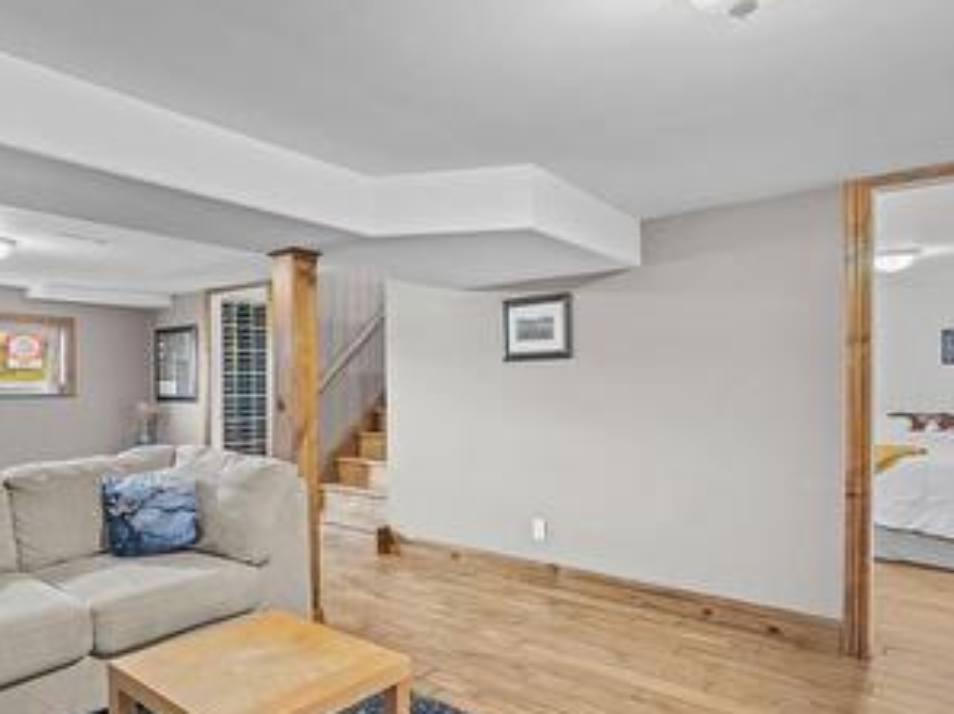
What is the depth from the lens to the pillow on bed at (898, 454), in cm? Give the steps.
Edges: (874, 470), (921, 447)
True size parallel to the image plane ≈ 37.3 cm
Size in the image = √((921 - 874)² + (470 - 447)²) = 52 px
Focal length ≈ 690 px
Distance from the camera = focal length · true size / size in the image = 690 · 37.3 / 52 = 494.9 cm
